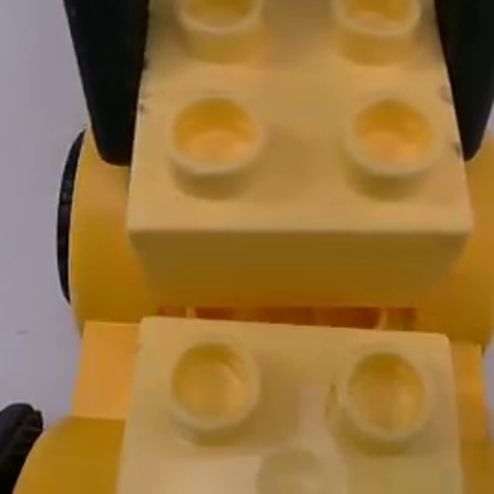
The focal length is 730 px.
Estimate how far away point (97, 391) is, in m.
0.085
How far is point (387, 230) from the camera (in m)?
0.068
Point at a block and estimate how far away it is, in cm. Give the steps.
Pixel: (300, 174)
Edge pixels: (137, 131), (456, 131)
Span in pixels = 456 - 137 = 319 px
Physical span ≈ 3.1 cm
Depth = focal length · physical span / span in pixels = 730 · 3.1 / 319 = 7.1 cm
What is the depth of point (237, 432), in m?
0.066
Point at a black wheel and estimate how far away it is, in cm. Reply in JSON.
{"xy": [61, 226], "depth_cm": 9.5}
